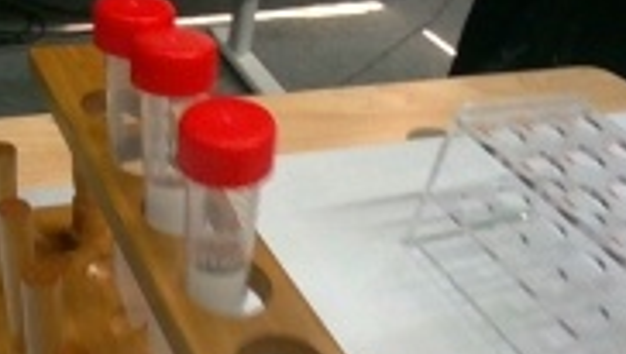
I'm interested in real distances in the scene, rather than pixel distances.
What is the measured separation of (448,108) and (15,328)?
385mm

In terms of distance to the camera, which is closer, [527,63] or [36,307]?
[36,307]

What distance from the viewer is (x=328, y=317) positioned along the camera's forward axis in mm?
309

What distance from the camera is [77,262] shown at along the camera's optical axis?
28.1 cm

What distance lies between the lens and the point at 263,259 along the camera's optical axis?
0.640ft

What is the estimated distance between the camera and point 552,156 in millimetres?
317

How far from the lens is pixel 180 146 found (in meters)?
0.156

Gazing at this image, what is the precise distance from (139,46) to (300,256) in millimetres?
175

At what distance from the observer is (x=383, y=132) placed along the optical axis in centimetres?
49.8

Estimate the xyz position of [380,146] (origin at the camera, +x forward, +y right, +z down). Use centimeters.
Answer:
(43.8, 3.7, -1.7)

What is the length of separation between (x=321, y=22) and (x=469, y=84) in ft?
5.658

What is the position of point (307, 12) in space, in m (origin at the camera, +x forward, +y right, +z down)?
(2.313, -0.021, -0.488)

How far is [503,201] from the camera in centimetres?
36.1

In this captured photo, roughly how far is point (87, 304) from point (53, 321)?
0.238 feet

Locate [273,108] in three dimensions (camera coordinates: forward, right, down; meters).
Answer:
(0.495, -0.027, -0.044)

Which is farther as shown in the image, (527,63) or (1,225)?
(527,63)

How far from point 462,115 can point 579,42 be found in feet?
4.358

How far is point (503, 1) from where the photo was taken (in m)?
1.543

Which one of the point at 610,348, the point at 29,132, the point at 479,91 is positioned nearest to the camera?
the point at 610,348

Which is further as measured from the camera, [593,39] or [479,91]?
[593,39]

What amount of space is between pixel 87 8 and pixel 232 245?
197.5 centimetres

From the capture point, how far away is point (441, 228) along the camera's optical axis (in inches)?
14.91

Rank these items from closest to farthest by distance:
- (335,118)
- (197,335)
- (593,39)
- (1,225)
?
(197,335), (1,225), (335,118), (593,39)
